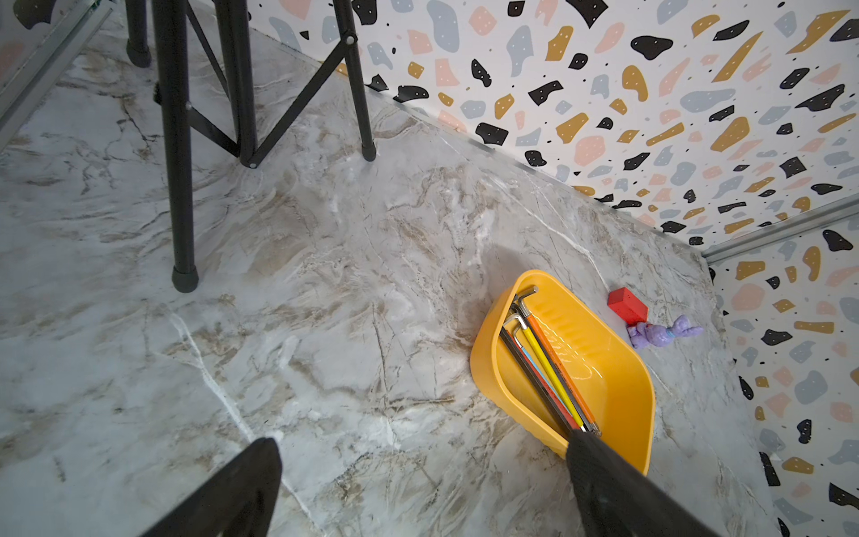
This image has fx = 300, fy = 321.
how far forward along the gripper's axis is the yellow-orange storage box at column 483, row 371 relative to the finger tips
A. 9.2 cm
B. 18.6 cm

B.

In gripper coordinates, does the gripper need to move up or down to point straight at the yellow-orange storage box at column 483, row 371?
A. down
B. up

A.

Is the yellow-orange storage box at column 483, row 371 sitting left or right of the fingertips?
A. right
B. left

A.

